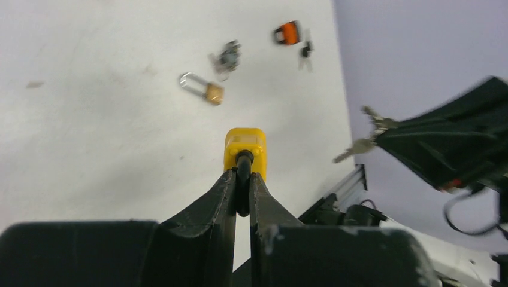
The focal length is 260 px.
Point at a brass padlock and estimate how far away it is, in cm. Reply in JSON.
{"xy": [212, 95], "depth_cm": 41.0}
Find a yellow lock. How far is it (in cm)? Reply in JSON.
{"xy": [245, 139], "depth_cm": 15.9}
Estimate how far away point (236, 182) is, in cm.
13.3
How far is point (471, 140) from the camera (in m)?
0.22
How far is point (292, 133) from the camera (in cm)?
58.0
